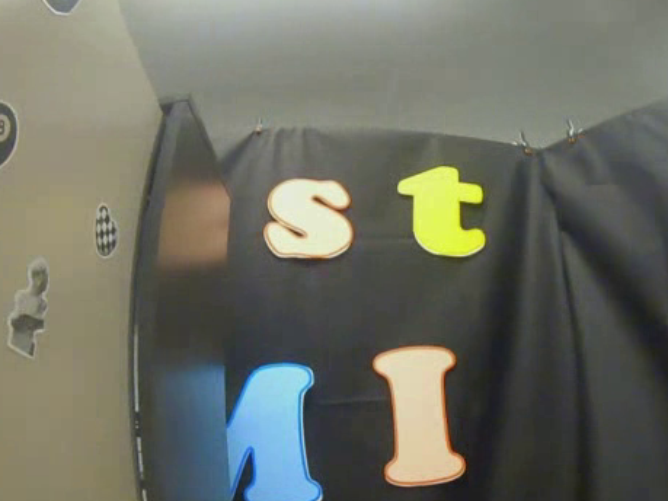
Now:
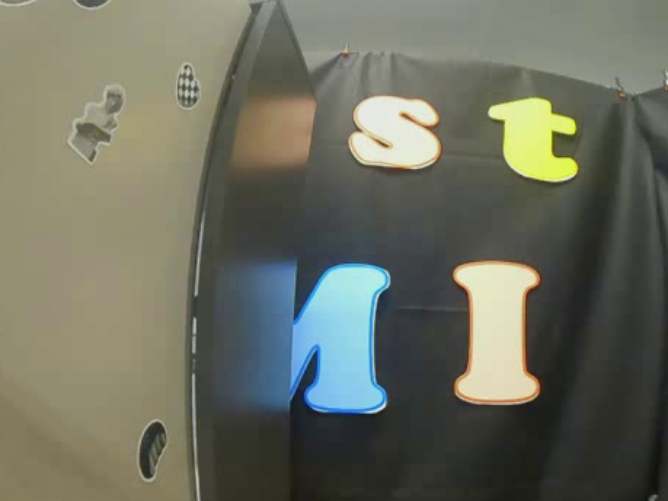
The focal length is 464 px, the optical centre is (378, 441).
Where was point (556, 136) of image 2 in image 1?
[464, 206]
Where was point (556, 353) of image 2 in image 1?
[478, 427]
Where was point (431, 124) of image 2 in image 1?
[343, 206]
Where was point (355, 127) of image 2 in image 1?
[270, 217]
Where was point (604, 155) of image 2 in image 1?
[510, 220]
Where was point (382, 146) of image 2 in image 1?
[296, 235]
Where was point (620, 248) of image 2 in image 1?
[530, 318]
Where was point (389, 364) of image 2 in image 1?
[320, 459]
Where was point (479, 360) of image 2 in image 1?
[405, 445]
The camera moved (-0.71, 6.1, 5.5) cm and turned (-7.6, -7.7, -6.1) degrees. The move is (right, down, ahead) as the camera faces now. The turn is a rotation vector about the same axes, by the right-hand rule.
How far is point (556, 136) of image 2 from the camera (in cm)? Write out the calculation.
Match in image 1: (464, 206)
Lens distortion: too large to triangulate
Estimated depth ~ 69.9 cm
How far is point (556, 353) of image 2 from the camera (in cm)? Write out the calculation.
Match in image 1: (478, 427)
Lens distortion: too large to triangulate
Estimated depth ~ 76.6 cm
